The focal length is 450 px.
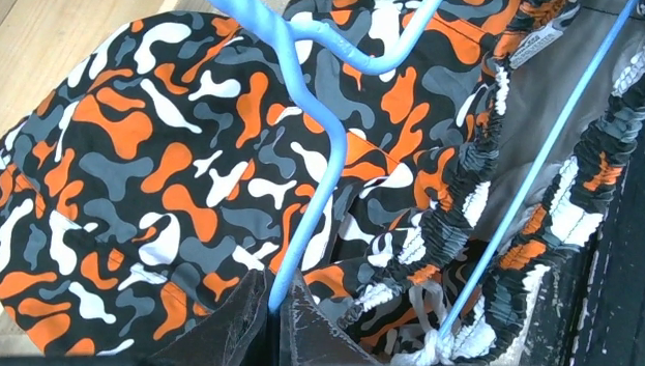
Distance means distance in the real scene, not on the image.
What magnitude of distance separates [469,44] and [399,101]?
2.36 inches

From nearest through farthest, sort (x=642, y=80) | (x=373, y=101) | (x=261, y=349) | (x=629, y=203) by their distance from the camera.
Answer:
(x=261, y=349), (x=642, y=80), (x=373, y=101), (x=629, y=203)

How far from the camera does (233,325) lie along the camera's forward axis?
0.09 metres

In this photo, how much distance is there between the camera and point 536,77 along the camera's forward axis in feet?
0.63

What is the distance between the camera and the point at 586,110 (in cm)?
18.8

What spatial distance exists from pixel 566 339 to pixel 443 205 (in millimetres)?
240

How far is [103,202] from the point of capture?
1.157ft

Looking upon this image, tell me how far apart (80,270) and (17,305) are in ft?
0.17

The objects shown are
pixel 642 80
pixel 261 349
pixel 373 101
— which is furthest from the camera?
pixel 373 101

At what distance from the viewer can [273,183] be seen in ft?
1.17

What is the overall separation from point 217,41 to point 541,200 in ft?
0.96

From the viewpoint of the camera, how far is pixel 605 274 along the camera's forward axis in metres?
0.36

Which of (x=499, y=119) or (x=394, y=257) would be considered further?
(x=394, y=257)

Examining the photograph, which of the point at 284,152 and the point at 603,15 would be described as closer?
the point at 603,15

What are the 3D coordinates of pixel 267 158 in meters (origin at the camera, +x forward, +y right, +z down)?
(0.364, -0.045, -0.020)

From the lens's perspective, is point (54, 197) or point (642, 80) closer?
point (642, 80)

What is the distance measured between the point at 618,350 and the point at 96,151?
0.44 meters

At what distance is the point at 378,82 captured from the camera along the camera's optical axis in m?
0.34

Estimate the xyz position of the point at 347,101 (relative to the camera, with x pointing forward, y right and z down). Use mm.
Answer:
(348, 18, -63)

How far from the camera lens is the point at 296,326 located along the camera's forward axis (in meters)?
0.09

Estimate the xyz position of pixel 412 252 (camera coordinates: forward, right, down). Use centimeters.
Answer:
(19.8, 4.0, 3.1)

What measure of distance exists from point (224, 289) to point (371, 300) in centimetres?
17.3

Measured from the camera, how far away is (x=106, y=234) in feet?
1.14
